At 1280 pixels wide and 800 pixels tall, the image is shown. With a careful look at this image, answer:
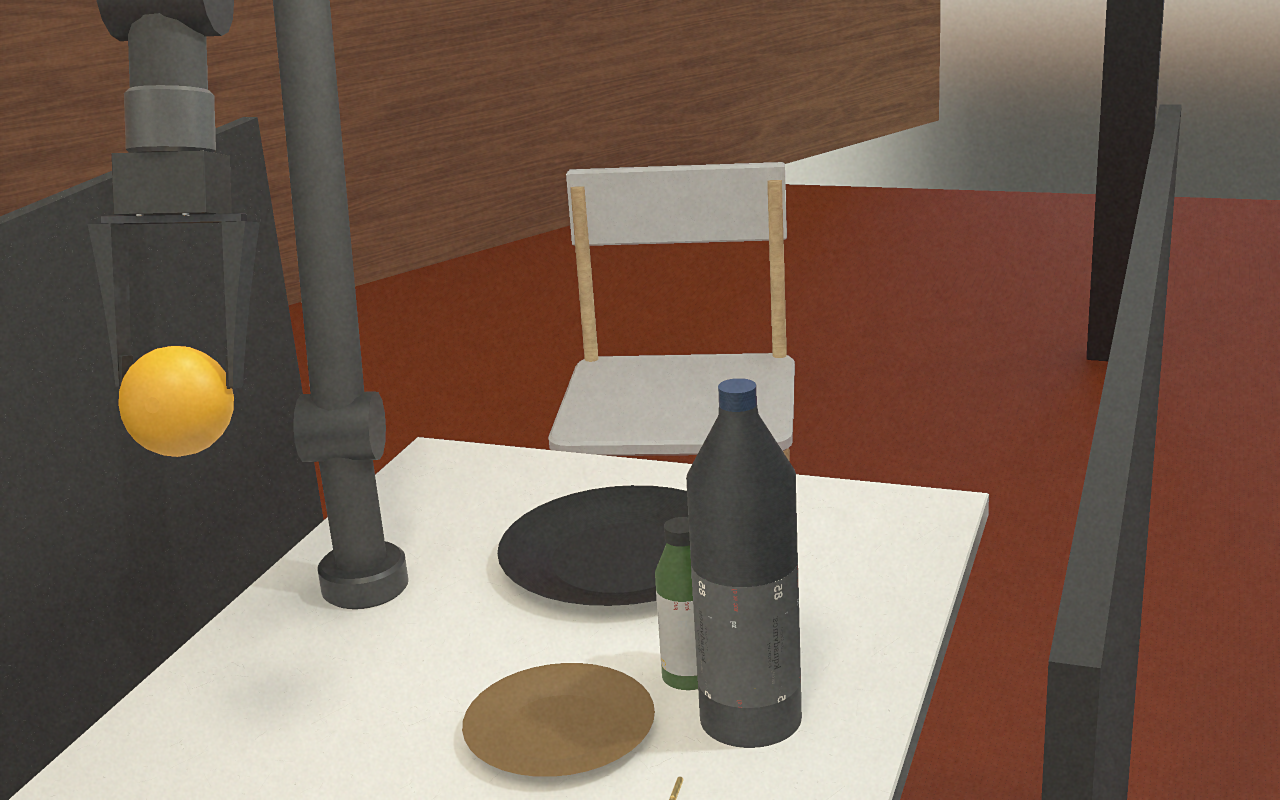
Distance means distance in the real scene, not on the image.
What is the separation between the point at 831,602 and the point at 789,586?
0.853 ft

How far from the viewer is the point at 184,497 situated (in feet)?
5.676

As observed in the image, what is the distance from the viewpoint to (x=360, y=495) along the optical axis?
4.880 feet

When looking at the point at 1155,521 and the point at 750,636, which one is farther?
the point at 1155,521

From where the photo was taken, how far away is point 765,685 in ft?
4.079

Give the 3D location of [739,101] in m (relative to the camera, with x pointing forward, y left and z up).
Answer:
(5.922, -0.390, 1.170)

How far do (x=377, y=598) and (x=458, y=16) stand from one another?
383.1 centimetres

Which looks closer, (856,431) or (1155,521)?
(1155,521)

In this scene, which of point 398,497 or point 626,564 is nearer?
point 626,564

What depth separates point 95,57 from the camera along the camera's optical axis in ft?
14.185

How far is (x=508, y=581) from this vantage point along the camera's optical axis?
154.8 cm

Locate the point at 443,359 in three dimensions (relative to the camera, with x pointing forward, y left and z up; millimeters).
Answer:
(4390, 571, 118)

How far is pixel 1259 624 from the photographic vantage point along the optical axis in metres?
2.851

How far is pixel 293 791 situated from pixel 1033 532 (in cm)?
227.8

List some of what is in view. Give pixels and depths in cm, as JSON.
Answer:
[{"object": "plate", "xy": [558, 719], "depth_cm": 131.4}]

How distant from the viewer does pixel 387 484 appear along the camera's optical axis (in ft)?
5.827

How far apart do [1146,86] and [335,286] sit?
2.868 metres

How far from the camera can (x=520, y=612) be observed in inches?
58.68
